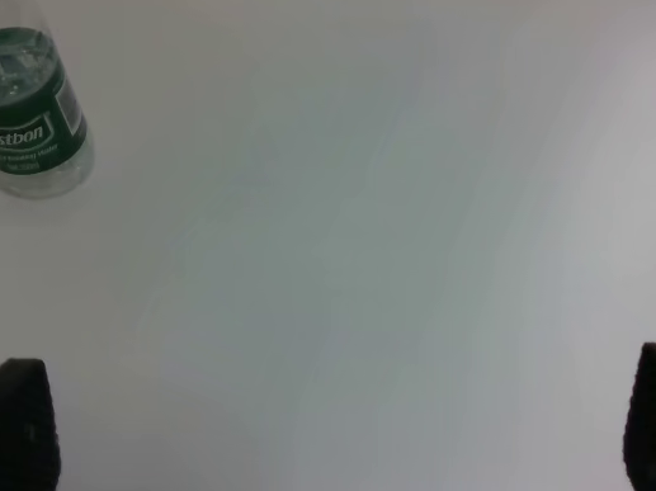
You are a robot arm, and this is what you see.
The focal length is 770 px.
What's the lateral misalignment of the bottle at pixel 14,103 relative to the jaws? Use cm.
Answer:
13.9 cm left
Would moving the gripper 10 cm in its pointing direction leave it still before the bottle at pixel 14,103? (yes/no)
Answer:
yes
